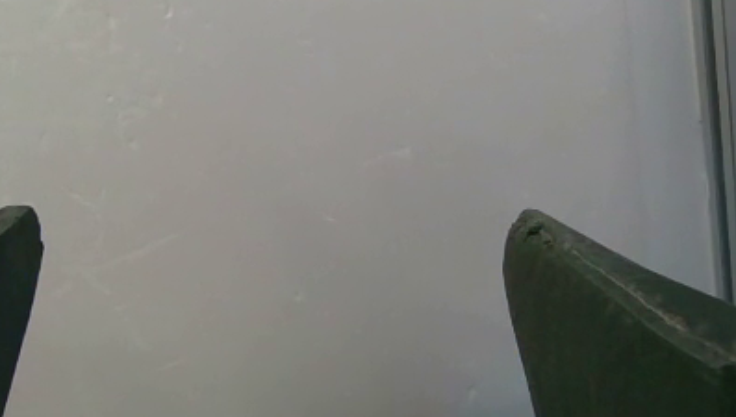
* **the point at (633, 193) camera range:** 0.539 m
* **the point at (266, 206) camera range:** 0.481 m
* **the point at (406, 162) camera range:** 0.487 m
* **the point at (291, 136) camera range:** 0.461 m
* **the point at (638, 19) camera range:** 0.476 m
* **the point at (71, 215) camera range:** 0.454 m
